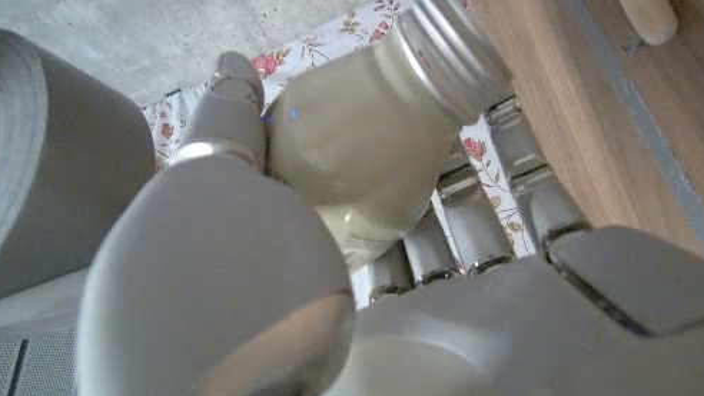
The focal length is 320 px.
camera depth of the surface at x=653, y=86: 7.9 inches
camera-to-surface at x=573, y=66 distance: 11.5 inches
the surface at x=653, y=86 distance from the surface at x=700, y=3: 2.1 inches
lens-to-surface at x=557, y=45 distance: 12.3 inches
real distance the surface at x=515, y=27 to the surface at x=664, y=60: 10.1 inches
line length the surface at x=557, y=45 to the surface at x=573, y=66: 1.4 inches
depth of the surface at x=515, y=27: 16.0 inches
